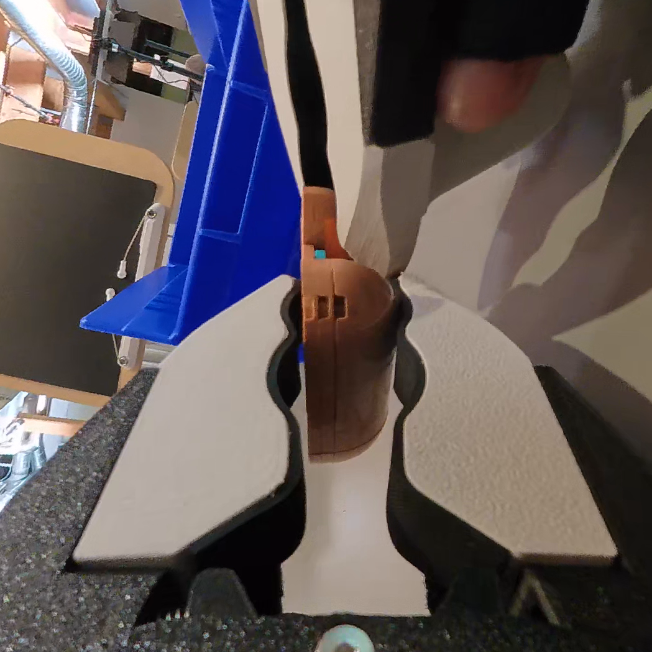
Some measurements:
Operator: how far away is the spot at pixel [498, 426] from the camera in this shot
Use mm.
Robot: Roughly 80 mm.
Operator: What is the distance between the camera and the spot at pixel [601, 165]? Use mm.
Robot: Its depth is about 135 mm.
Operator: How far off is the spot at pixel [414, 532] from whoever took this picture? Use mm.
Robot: Around 72 mm.
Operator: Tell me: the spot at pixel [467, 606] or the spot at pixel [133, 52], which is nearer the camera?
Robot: The spot at pixel [467, 606] is closer to the camera.
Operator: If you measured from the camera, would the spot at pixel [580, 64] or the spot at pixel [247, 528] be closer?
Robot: That's the spot at pixel [247, 528].
